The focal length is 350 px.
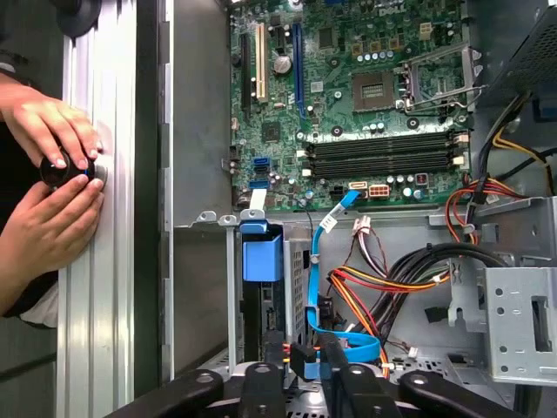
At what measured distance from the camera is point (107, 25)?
473mm

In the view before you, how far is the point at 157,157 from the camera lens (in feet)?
0.769

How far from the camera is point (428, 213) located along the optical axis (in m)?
0.336

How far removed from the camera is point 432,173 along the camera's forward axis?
12.94 inches

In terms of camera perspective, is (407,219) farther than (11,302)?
No

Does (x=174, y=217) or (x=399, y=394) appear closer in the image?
(x=399, y=394)

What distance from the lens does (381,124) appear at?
339 millimetres

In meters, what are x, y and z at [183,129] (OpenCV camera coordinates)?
(-0.084, -0.074, 0.303)

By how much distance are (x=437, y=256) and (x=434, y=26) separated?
0.226 meters

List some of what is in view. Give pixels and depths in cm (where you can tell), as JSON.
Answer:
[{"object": "small black knob", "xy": [58, 170], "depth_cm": 42.1}, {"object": "flat blue cable", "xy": [314, 282]}]

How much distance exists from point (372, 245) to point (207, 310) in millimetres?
174

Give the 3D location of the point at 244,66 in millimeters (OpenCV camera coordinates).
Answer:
(-39, -164, 383)

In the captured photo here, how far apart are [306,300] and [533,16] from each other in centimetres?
24.3

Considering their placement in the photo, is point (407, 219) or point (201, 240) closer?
point (201, 240)

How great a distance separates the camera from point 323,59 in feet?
1.205

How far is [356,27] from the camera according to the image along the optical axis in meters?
0.360

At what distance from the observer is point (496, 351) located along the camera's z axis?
180 mm

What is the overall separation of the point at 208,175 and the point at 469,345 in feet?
0.986
